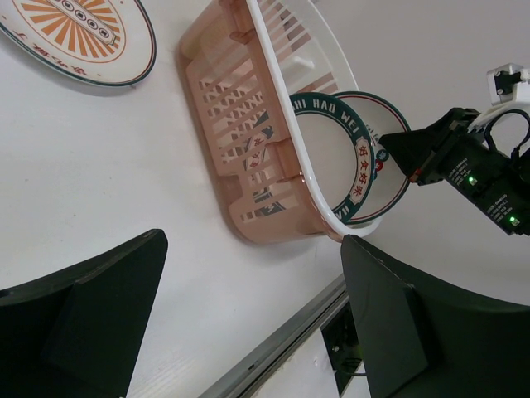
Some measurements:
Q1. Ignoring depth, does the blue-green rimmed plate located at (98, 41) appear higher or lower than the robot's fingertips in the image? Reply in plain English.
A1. In the image, the blue-green rimmed plate located at (98, 41) appears higher than the robot's fingertips.

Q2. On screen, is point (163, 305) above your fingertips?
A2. No.

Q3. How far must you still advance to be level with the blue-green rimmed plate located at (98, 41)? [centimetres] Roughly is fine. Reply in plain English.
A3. The approach-axis offset between the TCP and the blue-green rimmed plate located at (98, 41) is 30 centimetres.

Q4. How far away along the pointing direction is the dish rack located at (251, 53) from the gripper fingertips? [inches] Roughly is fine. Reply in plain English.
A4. The fingertips would come level with the dish rack located at (251, 53) after a forward move of 12 inches.

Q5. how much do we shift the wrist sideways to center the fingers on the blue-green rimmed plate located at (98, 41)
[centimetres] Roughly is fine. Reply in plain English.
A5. The lateral move that lines the hand up with the blue-green rimmed plate located at (98, 41) is 19 centimetres left.

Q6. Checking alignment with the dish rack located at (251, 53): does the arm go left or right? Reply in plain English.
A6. Relative to my fingers, the dish rack located at (251, 53) is on my left.

